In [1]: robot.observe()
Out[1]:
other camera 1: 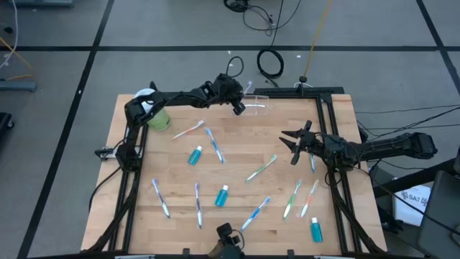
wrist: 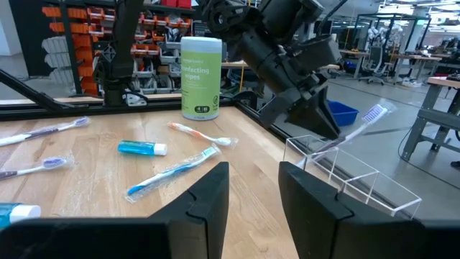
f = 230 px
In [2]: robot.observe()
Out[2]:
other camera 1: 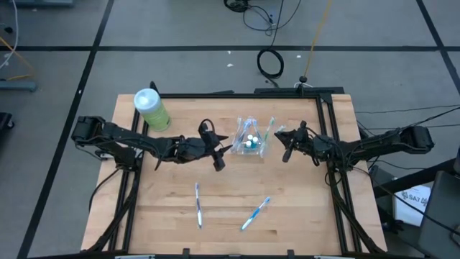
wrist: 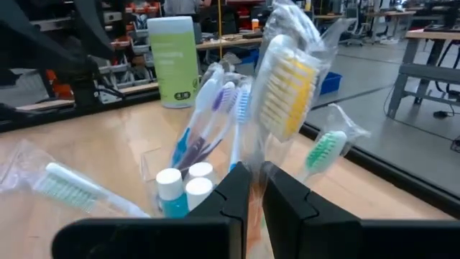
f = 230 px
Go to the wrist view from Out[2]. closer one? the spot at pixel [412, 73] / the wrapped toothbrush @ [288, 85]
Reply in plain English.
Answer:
The wrapped toothbrush @ [288, 85] sits closer.
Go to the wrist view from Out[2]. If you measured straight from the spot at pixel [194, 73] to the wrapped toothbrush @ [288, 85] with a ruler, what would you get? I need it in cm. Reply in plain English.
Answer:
Looks like 53.2cm.
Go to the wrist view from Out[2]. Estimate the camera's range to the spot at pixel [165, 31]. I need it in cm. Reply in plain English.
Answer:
It's about 51.9cm away.
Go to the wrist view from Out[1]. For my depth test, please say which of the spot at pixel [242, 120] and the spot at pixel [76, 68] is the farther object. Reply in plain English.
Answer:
That would be the spot at pixel [76, 68].
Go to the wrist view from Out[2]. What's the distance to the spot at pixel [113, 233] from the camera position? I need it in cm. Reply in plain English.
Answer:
Depth: 3.5cm.
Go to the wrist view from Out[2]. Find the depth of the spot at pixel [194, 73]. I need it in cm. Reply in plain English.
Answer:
The depth is 58.9cm.
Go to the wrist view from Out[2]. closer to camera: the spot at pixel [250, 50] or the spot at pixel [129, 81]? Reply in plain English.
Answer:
I'd say the spot at pixel [129, 81].
